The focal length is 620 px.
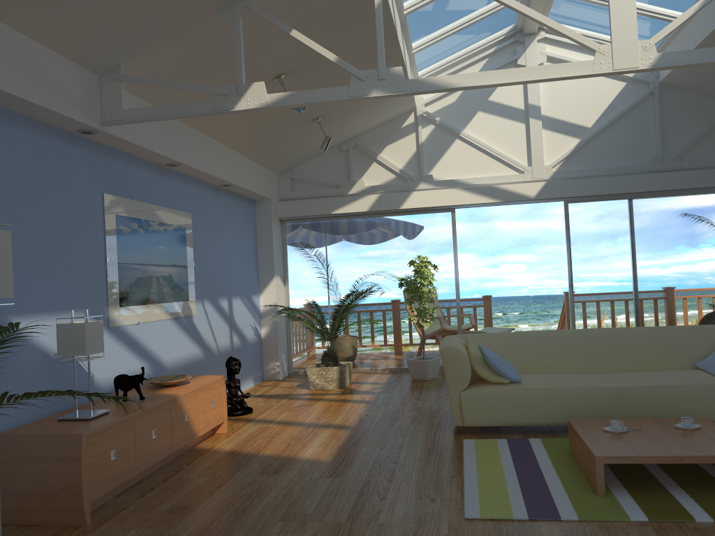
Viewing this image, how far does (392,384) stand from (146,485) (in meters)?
3.50

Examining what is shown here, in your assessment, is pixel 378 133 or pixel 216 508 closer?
pixel 216 508

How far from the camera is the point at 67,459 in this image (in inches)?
121

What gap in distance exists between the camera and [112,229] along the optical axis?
4390mm

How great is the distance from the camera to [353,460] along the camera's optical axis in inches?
156

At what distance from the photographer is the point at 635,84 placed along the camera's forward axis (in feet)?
23.7

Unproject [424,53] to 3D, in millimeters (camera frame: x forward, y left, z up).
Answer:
(6931, -754, 2403)

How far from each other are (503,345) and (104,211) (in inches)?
126

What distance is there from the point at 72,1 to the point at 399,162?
4.90 meters

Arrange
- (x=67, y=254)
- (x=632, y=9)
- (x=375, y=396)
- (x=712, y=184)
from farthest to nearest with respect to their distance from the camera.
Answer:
(x=712, y=184)
(x=375, y=396)
(x=67, y=254)
(x=632, y=9)

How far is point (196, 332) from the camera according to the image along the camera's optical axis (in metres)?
5.70

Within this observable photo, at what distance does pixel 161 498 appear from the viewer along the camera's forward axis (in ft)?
11.2

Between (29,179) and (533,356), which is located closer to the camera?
(29,179)

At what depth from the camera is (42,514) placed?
3.10 meters

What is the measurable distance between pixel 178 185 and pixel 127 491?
2800 millimetres

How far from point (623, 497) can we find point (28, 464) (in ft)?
9.71

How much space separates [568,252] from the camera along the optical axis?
7288mm

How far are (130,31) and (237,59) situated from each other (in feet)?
2.08

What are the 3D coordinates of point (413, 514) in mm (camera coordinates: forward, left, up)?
(2997, -272, -1195)

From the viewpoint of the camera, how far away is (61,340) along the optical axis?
135 inches

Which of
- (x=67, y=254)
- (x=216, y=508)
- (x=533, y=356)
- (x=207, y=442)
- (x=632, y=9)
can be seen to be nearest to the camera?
(x=216, y=508)

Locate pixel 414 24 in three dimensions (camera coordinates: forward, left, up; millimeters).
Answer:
(6069, -558, 2392)

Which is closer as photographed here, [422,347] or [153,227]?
[153,227]
